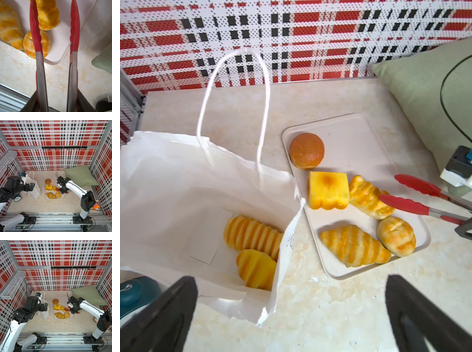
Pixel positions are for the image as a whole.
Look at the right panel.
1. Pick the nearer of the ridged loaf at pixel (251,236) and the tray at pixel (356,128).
the ridged loaf
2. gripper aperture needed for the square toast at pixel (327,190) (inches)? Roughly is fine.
about 4 inches
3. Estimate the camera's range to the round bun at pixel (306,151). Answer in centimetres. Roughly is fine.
about 49 centimetres
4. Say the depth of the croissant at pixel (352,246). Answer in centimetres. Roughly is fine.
about 40 centimetres
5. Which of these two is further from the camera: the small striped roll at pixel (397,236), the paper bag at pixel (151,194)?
the small striped roll
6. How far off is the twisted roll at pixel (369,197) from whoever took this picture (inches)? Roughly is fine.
about 18 inches
